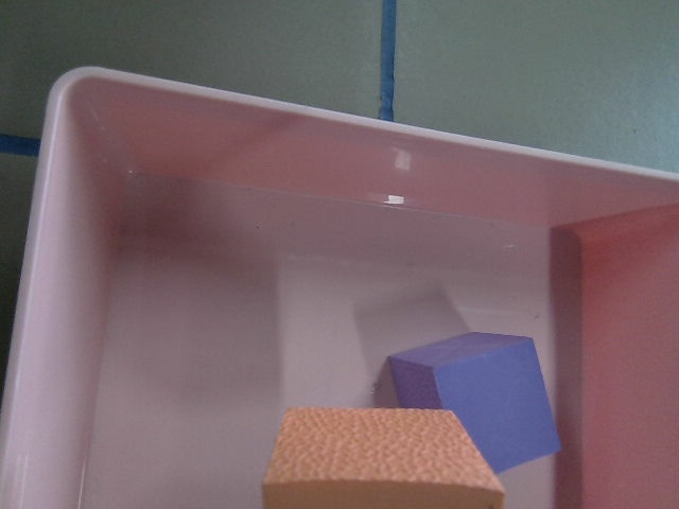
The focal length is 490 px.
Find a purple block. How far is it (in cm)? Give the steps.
Position in the image: (484, 376)
Opposite edges: (456, 337), (493, 469)
Span in the image = sqrt((493 - 456)^2 + (469 - 337)^2) = 137 px
Real span: about 7.7 cm
Depth = focal length * real span / span in the image = 490 * 7.7 / 137 = 27.5 cm
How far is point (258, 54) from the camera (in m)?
0.305
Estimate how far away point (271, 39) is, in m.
0.309
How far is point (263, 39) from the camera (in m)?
0.308
